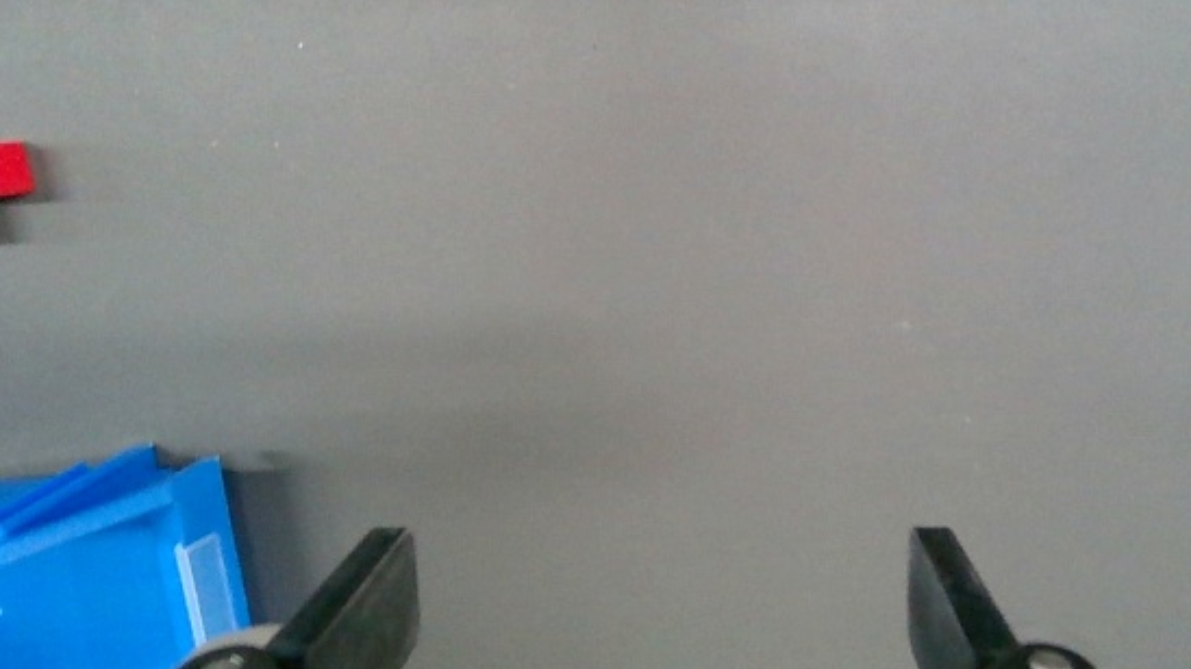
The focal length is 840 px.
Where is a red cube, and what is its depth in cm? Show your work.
Pixel: (11, 172)
Edge pixels: (18, 142), (18, 198)
Span in pixels = 198 - 142 = 56 px
Real span: about 3.9 cm
Depth = focal length * real span / span in pixels = 840 * 3.9 / 56 = 58.5 cm
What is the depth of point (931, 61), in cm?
56.4
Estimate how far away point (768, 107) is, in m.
0.57
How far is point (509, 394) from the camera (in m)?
0.61
